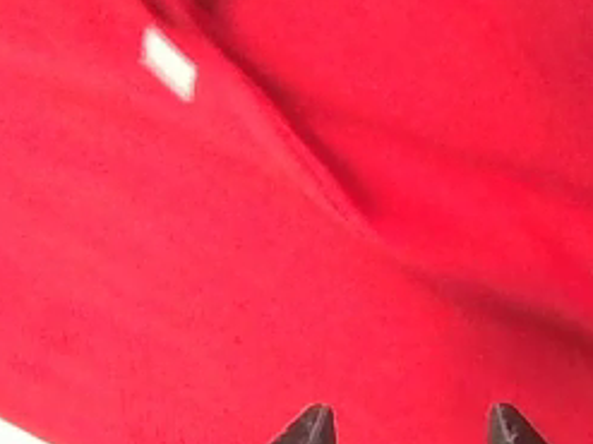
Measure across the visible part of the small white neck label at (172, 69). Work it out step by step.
Physical size ≈ 1.6 cm
Opposite edges: (142, 39), (193, 90)
Size in the image = √((193 − 142)² + (90 − 39)²) = 72 px
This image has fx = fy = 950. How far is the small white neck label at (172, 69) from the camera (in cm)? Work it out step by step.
Depth = focal length × physical size / size in the image = 950 × 1.6 / 72 = 21.1 cm
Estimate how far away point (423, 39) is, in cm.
18.2
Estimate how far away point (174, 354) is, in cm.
21.8
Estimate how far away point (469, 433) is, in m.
0.199
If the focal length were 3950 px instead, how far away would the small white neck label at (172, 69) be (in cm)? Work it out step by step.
Depth = focal length × physical size / size in the image = 3950 × 1.6 / 72 = 87.8 cm
